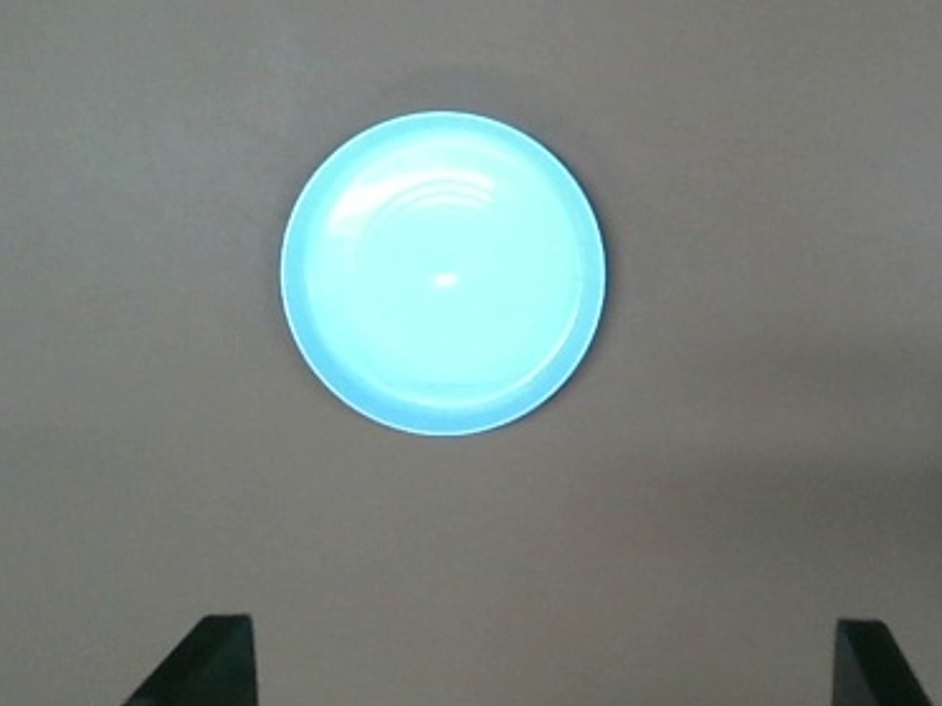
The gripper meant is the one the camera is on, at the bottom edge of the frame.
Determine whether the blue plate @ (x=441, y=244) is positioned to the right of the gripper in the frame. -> No.
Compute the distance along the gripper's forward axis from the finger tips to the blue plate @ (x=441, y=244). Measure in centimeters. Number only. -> 41.6
